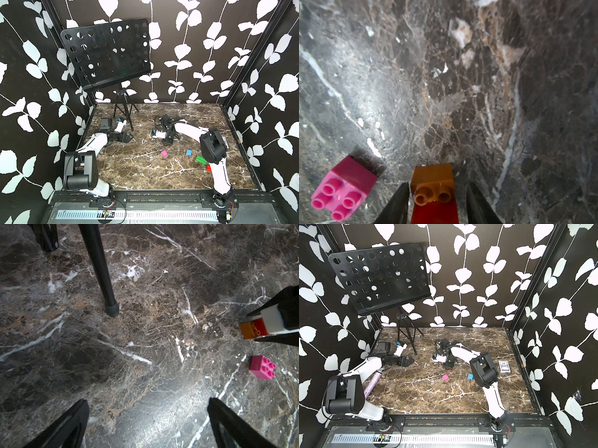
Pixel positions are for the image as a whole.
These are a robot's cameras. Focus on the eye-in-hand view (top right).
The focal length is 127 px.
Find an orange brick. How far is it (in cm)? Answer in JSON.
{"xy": [432, 176], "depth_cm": 9.5}
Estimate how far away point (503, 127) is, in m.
0.098
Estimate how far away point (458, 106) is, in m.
0.095
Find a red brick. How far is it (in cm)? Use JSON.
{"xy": [434, 213], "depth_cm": 8.6}
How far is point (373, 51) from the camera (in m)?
0.086
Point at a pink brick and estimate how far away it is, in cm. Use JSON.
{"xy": [344, 189], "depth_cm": 9.3}
